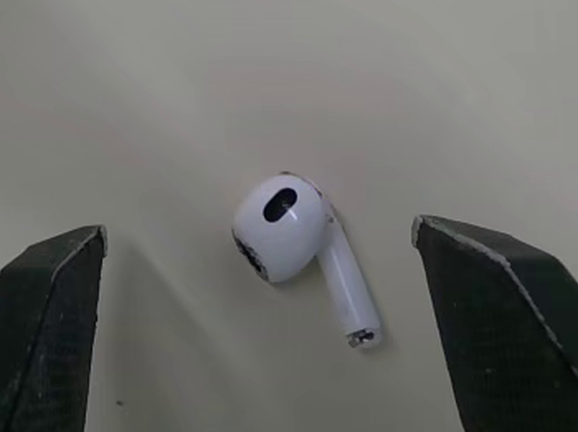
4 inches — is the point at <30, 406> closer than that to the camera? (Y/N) Y
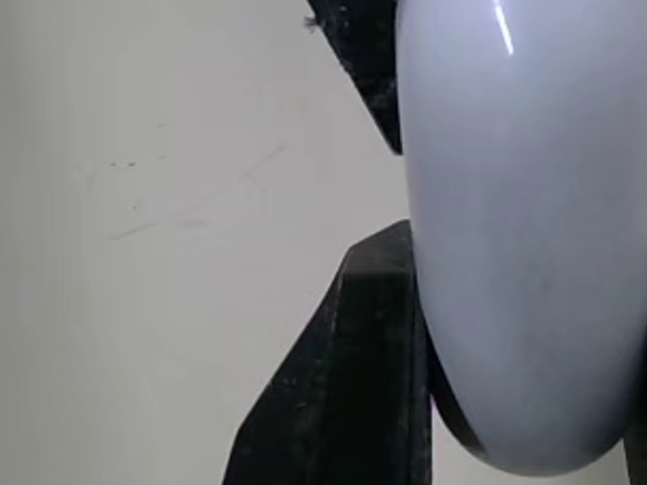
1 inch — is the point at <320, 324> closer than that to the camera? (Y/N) N
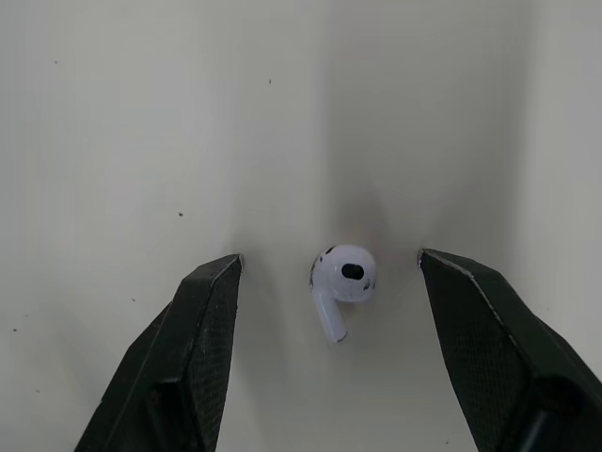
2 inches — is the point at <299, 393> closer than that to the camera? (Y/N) N
